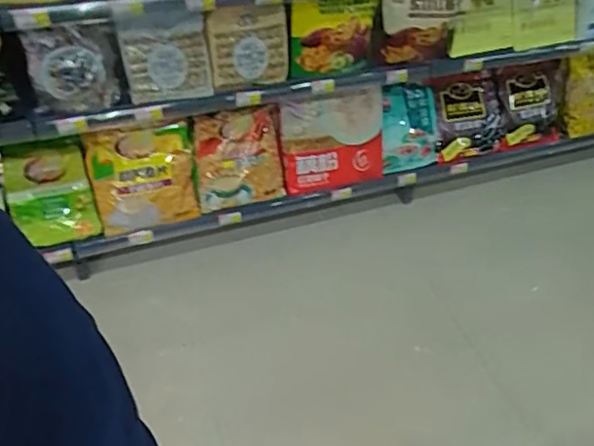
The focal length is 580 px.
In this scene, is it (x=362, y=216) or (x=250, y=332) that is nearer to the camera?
(x=250, y=332)

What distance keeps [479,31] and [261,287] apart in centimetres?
121.4

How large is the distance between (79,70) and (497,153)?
1.656 meters

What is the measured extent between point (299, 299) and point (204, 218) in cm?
53.9

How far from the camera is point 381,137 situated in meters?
1.909

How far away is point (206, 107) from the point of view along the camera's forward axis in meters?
1.585

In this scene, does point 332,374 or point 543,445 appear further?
point 332,374

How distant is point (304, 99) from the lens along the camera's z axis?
1658mm

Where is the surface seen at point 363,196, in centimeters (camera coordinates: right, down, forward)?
(24.2, -9.6, 208.6)

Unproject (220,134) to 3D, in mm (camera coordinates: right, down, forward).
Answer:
(-218, -255, 1673)

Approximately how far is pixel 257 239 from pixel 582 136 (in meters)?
1.642

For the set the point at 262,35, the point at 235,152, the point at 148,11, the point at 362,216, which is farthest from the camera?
the point at 362,216

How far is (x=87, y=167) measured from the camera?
161.4cm

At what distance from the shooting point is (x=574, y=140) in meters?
2.546

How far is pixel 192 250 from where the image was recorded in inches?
74.28

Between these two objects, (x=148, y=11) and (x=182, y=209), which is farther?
(x=182, y=209)

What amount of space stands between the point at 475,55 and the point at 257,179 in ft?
3.051

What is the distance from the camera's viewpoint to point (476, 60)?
80.99 inches

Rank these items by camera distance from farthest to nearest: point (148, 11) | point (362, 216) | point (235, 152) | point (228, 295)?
1. point (362, 216)
2. point (228, 295)
3. point (235, 152)
4. point (148, 11)

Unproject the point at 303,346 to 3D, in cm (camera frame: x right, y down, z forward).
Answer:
(2.5, 44.5, 207.0)

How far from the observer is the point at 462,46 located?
7.078 ft

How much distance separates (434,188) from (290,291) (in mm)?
705

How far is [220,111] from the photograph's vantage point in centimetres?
160.6
